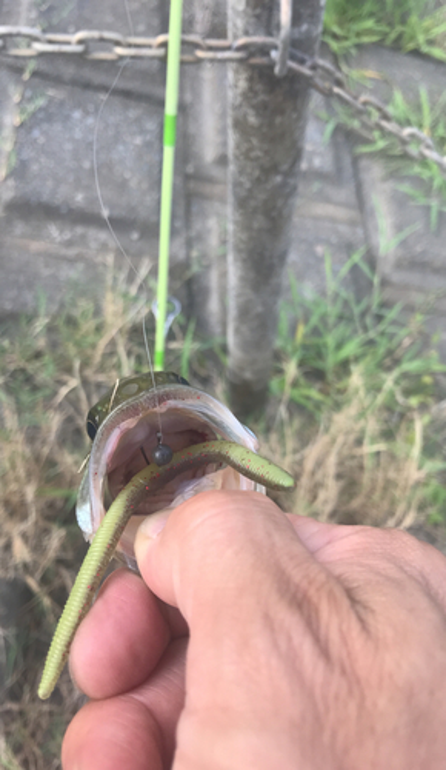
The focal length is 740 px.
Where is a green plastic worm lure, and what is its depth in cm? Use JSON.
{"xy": [146, 481], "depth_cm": 19.9}
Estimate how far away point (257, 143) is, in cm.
21.2
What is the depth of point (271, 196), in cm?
22.9
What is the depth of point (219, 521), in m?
0.162
